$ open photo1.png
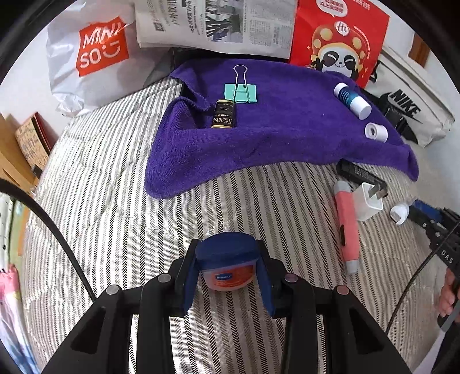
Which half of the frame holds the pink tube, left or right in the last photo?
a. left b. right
b.
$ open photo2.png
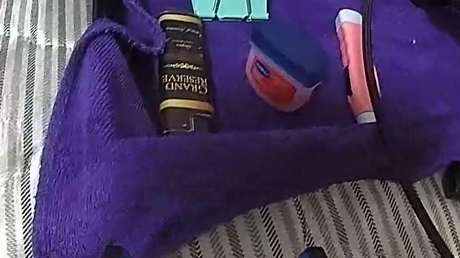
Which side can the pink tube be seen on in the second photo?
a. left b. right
b.
